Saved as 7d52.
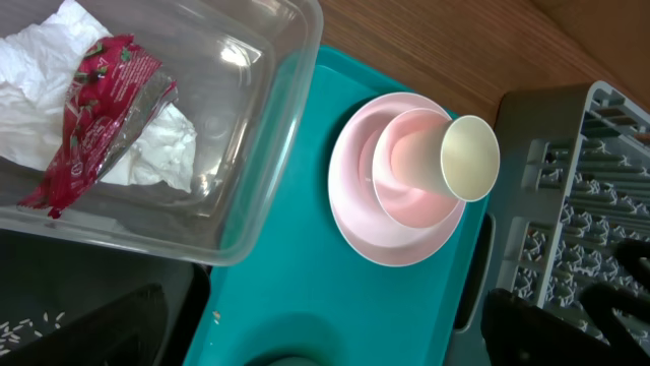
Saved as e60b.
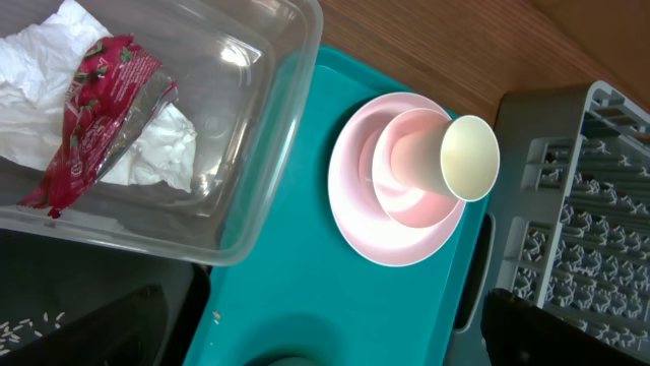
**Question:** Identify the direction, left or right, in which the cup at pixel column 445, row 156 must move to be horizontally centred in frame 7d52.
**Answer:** left

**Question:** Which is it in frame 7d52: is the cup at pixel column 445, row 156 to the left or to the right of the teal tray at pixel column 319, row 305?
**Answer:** right

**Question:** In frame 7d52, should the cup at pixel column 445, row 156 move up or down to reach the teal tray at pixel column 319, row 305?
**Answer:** down

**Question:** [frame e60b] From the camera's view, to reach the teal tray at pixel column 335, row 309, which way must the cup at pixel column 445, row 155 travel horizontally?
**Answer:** left

